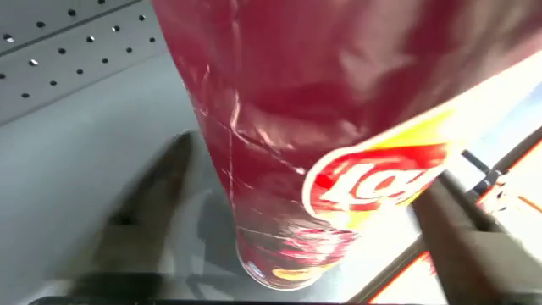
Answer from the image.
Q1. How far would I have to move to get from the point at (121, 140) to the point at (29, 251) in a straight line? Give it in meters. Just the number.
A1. 0.094

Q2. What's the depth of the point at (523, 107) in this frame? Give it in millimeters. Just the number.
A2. 237

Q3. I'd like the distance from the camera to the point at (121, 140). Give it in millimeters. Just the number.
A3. 222

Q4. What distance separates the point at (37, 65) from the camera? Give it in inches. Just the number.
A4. 8.8

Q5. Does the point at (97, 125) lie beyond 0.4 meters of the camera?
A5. No

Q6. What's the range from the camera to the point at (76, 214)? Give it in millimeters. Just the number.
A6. 195

